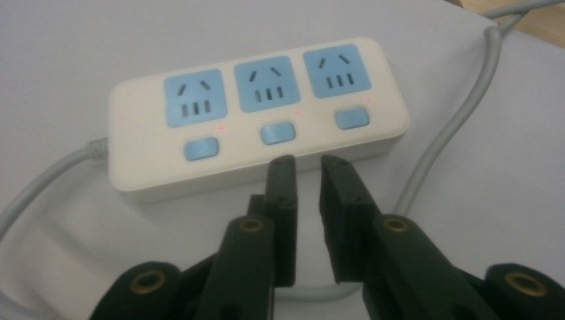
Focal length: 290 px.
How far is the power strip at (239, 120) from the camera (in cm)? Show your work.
Actual size: about 16.5 cm
Edge pixels: (110, 146), (399, 90)
Size in the image = sqrt((399 - 110)^2 + (146 - 90)^2) = 294 px
Depth = focal length * actual size / size in the image = 290 * 16.5 / 294 = 16.3 cm
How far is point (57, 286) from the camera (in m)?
0.160
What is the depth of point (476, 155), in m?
0.184
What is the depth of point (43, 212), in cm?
17.4
